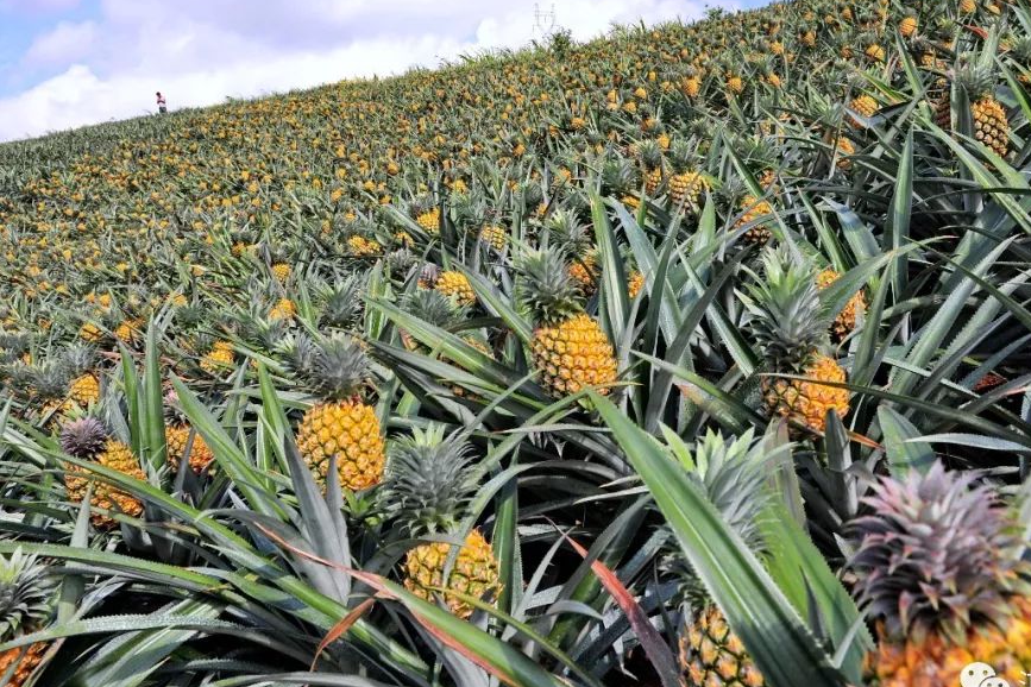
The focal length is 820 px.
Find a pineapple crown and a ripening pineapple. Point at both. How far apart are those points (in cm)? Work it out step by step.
Pineapple crown: at (936, 554), depth: about 47.3 cm
Ripening pineapple: at (439, 512), depth: about 97.0 cm
Offset across the image: about 36.5 cm
Depth offset = 97.0 - 47.3 = 49.7 cm
Total distance = sqrt(offset across the image^2 + depth offset^2) = sqrt(36.5^2 + 49.7^2) = 61.7 cm
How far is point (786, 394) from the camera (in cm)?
101.0
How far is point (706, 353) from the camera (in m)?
1.407
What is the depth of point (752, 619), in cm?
61.4
